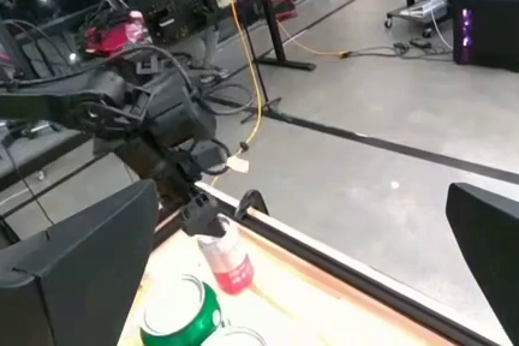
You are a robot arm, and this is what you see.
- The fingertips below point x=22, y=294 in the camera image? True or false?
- False
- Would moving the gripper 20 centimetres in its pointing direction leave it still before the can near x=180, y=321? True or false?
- False
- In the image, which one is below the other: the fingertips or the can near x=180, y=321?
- The can near x=180, y=321
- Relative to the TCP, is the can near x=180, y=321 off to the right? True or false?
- False
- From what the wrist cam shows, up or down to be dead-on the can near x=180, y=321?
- Down
